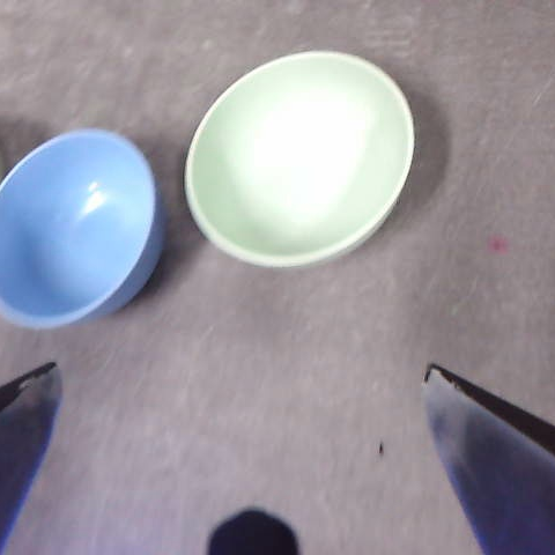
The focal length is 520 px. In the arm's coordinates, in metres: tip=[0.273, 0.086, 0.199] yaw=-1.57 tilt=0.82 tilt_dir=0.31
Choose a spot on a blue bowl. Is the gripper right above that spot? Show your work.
Blue bowl: pixel (69, 243)
Going straight down, the gripper lands at: (342, 443)
Gap right in the image ≈ -0.198 m
Gap up in the image ≈ 0.151 m
Image right, in the arm's axes = (cos(yaw), sin(yaw)) = (cos(-1.57), sin(-1.57)) = (0.001, -1.000)
Image up, in the arm's axes = (-sin(yaw), cos(yaw)) = (1.000, 0.001)
Move = gap right * image right + gap up * image up = -0.198 * (0.001, -1.000) + 0.151 * (1.000, 0.001) = (0.151, 0.198) m
New position = tip + move = (0.273, 0.086) + (0.151, 0.198) = (0.424, 0.284) m
Length of the move = sqrt(0.151^2 + 0.198^2) = 0.249 m
Lined up (within 0.02 m)? 0.249 >= 0.02, so no
